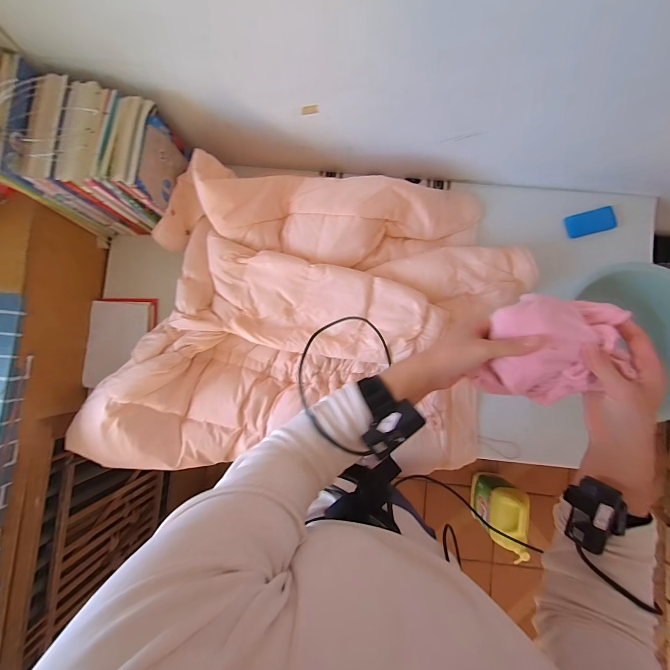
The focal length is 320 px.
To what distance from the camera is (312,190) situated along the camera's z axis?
621 mm

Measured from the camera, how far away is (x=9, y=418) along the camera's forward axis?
1.783ft

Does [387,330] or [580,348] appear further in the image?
[387,330]

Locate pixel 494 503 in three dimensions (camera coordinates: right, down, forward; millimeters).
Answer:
(571, 605, 1136)

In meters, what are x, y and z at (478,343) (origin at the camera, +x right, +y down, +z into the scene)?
(0.168, 0.010, 0.371)

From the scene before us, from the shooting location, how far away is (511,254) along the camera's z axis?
2.046ft

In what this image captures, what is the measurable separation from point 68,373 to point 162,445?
0.250m

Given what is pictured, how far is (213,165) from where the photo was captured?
23.32 inches

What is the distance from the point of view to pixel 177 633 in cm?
14.0

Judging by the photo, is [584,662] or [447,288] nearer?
[584,662]

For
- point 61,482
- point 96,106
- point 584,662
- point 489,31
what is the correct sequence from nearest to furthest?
point 584,662 < point 96,106 < point 489,31 < point 61,482

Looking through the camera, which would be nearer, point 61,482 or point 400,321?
point 400,321

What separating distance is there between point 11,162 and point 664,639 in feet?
7.990

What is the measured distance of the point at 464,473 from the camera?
1.318m

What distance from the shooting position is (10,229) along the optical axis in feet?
1.814

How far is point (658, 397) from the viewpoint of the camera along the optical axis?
1.067 feet

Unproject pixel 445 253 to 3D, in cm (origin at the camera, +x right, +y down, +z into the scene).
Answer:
(22.0, -16.3, 63.3)

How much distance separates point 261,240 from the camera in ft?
2.052

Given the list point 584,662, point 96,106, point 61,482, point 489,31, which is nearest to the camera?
point 584,662

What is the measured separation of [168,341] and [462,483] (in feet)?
4.127

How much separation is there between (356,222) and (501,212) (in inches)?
13.89

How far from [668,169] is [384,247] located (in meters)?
0.608

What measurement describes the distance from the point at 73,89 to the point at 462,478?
1587mm
